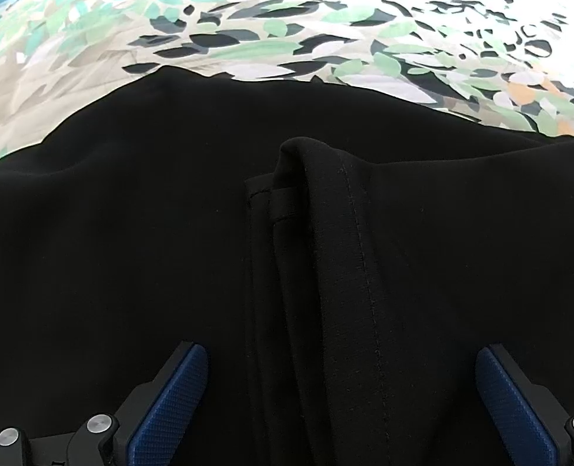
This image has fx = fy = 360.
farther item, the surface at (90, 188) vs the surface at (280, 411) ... the surface at (90, 188)
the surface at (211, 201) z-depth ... 4.9in
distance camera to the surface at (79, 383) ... 3.9in
